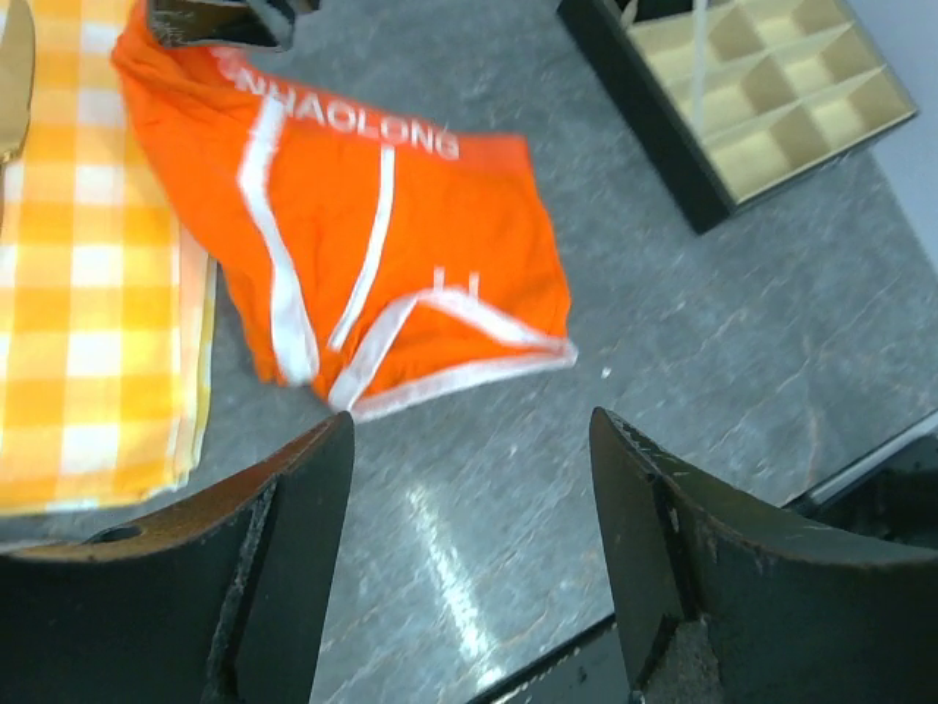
Which side edge, left or right, could the checkered cloth at [106, 289] reach with the shorter sideways trip?
Answer: Left
Which vertical edge of the frame is the closest one to the checkered cloth at [106, 289], left or right?
Answer: Left
